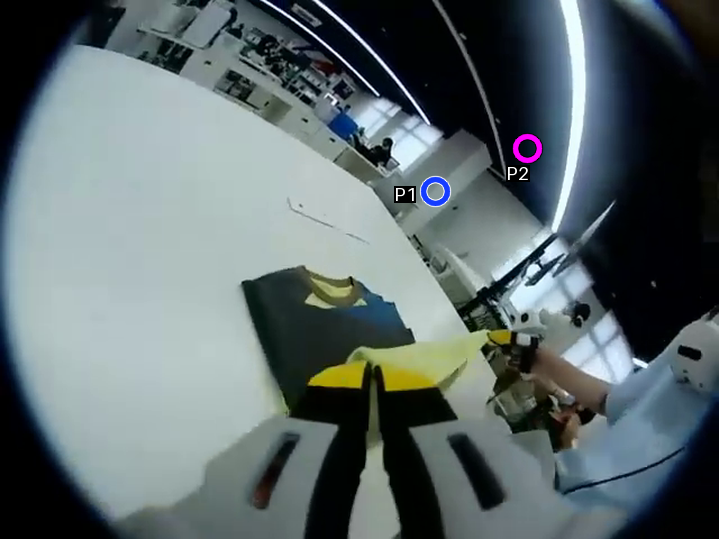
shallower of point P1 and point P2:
Point P2.
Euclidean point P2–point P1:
191.9 cm.
